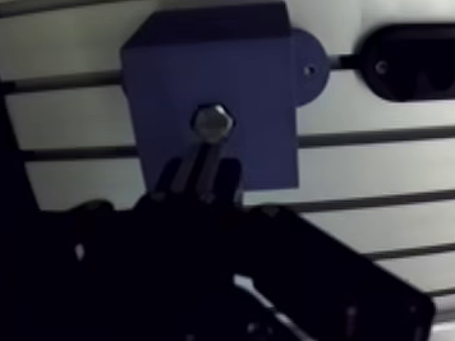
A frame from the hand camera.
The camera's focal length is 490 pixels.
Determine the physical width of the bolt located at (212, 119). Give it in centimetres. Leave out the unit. 1.7
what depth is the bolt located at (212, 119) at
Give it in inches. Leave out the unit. 8.4
